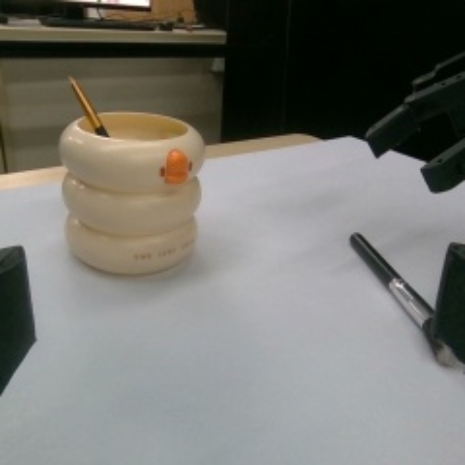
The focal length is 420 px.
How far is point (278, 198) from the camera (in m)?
0.450
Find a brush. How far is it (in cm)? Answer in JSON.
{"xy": [394, 291], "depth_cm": 30.4}
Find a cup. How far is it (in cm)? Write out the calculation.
Location: (132, 198)
Edges: (62, 193), (200, 193)
Size in the image = 200 - 62 = 138 px
True size ≈ 9.6 cm
Depth = focal length × true size / size in the image = 420 × 9.6 / 138 = 29.2 cm
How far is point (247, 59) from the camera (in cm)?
142.1
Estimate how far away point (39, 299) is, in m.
0.274
